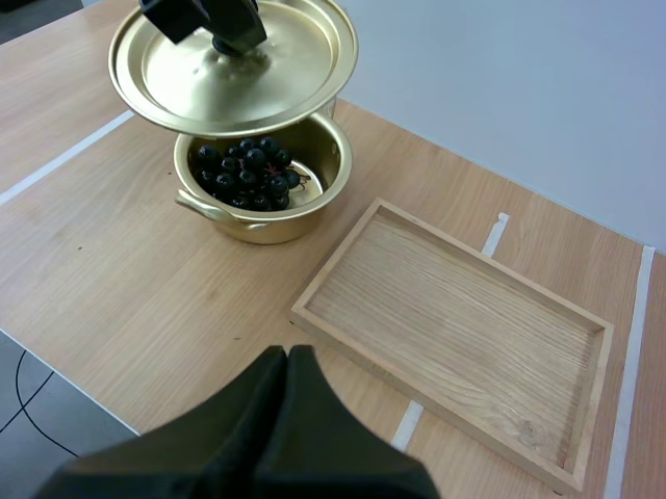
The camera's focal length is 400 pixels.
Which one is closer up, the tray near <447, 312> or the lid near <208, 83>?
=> That would be the lid.
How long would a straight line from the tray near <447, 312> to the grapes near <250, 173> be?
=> About 0.230 m apart.
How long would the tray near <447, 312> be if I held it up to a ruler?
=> Estimated 0.260 m.
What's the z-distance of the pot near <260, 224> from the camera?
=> That's 0.349 m.
